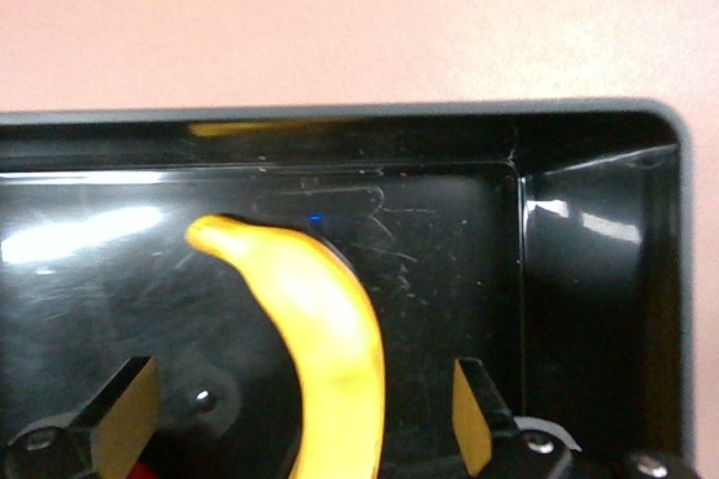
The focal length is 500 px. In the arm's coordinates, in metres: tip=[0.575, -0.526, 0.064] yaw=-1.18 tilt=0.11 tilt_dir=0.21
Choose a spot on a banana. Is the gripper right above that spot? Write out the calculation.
Banana: at (321, 310)
Spot straight below the gripper: (309, 359)
Gap right in the picture ≈ 0.005 m
Gap up in the picture ≈ 0.018 m
Picture right, in the arm's axes = (cos(yaw), sin(yaw)) = (cos(-1.18), sin(-1.18)) = (0.381, -0.925)
Picture up, in the arm's axes = (-sin(yaw), cos(yaw)) = (0.925, 0.381)
Move = gap right × picture right + gap up × picture up = 0.005 × (0.381, -0.925) + 0.018 × (0.925, 0.381) = (0.019, 0.002) m
New position = tip + move = (0.575, -0.526) + (0.019, 0.002) = (0.594, -0.524) m
Length of the move = √(0.019² + 0.002²) = 0.019 m
Lined up (within 0.02 m)? 0.019 < 0.02, so yes
